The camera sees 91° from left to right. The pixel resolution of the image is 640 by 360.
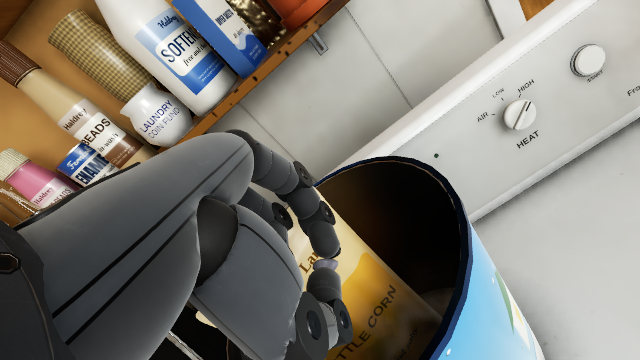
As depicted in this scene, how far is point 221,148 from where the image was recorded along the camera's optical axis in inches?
4.28

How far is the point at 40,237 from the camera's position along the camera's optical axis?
5.8cm

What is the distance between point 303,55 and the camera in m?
0.718

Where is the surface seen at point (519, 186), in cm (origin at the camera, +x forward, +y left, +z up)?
(43.9, -27.7, -0.9)

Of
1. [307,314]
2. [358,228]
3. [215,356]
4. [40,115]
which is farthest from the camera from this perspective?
[40,115]

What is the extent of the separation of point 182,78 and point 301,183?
19.28 inches

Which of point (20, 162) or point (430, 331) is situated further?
point (20, 162)

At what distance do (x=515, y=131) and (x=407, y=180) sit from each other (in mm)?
219

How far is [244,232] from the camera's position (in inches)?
3.39

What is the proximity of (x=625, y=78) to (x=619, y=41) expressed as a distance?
4.6cm

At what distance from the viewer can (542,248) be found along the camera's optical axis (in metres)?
0.382

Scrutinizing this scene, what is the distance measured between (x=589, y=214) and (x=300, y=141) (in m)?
0.598

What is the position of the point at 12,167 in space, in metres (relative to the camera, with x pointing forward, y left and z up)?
(0.615, 0.599, 0.024)

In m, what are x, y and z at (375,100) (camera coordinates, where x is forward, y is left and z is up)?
(0.792, -0.139, 0.199)

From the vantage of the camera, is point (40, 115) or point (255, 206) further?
point (40, 115)

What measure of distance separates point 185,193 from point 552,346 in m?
0.392

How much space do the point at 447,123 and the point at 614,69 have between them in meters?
0.204

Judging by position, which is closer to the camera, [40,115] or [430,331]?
[430,331]

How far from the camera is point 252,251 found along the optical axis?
8.6 centimetres

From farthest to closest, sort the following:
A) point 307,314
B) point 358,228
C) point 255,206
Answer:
point 358,228 > point 255,206 > point 307,314

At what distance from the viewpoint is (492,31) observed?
74.3 cm

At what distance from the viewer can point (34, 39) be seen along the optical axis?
2.092 feet

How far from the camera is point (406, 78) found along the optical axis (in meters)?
0.774
